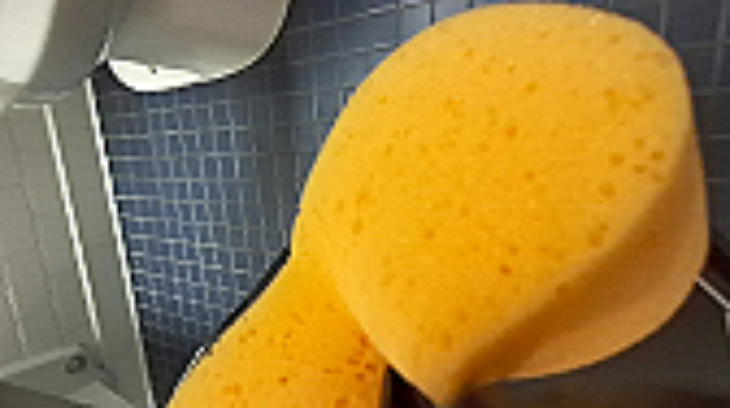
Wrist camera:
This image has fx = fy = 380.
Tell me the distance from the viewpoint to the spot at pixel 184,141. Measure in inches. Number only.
33.6
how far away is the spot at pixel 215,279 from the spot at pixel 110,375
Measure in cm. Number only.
49.4
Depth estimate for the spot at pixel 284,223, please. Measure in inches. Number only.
29.6
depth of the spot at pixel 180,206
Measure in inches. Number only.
35.7
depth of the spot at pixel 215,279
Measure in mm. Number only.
900
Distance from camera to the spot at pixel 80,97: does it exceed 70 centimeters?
yes
